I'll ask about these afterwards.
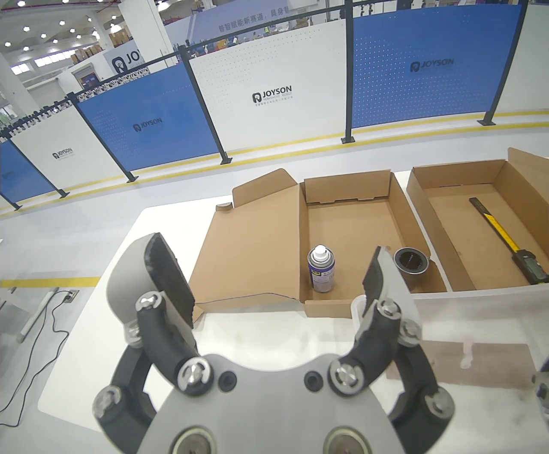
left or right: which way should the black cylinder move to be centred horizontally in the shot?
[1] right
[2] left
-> 2
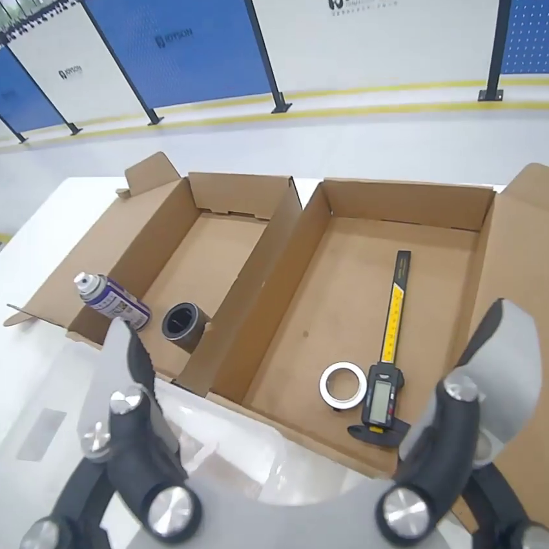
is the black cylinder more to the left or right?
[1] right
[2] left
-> 2
